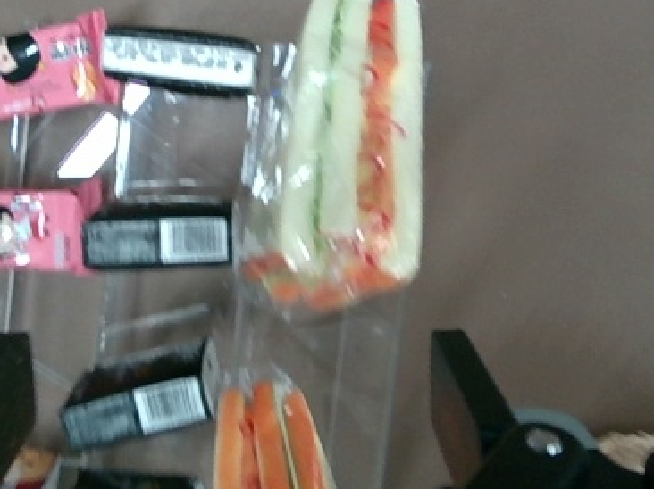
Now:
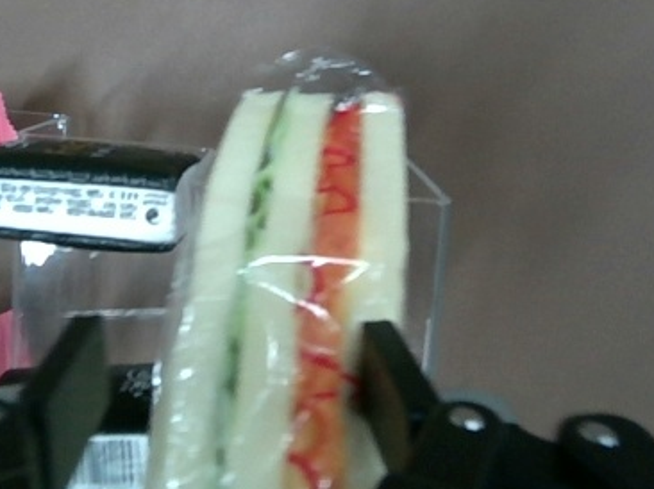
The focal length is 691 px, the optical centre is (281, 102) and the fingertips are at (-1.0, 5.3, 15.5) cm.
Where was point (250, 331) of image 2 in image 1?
[335, 99]
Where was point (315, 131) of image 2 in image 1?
[365, 8]
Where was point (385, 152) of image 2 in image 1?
[409, 22]
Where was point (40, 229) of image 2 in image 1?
[162, 75]
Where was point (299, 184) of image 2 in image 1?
[358, 34]
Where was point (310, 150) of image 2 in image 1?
[363, 18]
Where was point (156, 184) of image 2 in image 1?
[240, 46]
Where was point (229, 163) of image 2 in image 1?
[314, 20]
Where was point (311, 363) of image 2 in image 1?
[373, 115]
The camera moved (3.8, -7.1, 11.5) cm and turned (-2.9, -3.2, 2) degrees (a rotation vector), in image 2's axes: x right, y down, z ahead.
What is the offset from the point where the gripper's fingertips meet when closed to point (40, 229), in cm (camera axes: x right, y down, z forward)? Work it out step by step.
In image 1: (162, 75)
Lens distortion: small
Corrected for the turn = (162, 75) rotated by (2.9, 3.2, -2) degrees = (200, 44)
Shift in y = 44 − 229 = -185 px
Pixels from centre = 44 − 102 = -58 px
Depth = (focal length × move down − pixels from centre × move ahead) / shift = (691 × (-7.1) − (-58) × 11.5) / (-185) = (-4906.1 − (-667)) / (-185) = -4239.1 / (-185) = 22.9 cm
Right of the camera = (x − centre x) × depth / focal length = (40 − 281) × 22.9 / 691 = -8.0 cm
Down from the camera = (y − centre y) × depth / focal length = (229 − 102) × 22.9 / 691 = 4.2 cm
Offset = (right, down, depth) − fingertips = (-8.0, 4.2, 22.9) − (-1.0, 5.3, 15.5) = (-7.0, -1.1, 7.4) cm
Would the fingertips close on that exact spot? no
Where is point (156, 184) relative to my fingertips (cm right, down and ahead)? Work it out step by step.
In image 1: (240, 46)
Lens distortion: small
Corrected for the turn = (240, 46) rotated by (2.9, 3.2, -2) degrees = (276, 12)
Shift in y = 12 − 184 = -172 px
Pixels from centre = 12 − 102 = -90 px
Depth = (focal length × move down − pixels from centre × move ahead) / shift = (691 × (-7.1) − (-90) × 11.5) / (-172) = (-4906.1 − (-1035)) / (-172) = -3871.1 / (-172) = 22.5 cm
Right of the camera = (x − centre x) × depth / focal length = (156 − 281) × 22.5 / 691 = -4.1 cm
Down from the camera = (y − centre y) × depth / focal length = (184 − 102) × 22.5 / 691 = 2.7 cm
Offset = (right, down, depth) − fingertips = (-4.1, 2.7, 22.5) − (-1.0, 5.3, 15.5) = (-3.1, -2.6, 7.0) cm
Would the fingertips close on that exact spot? no
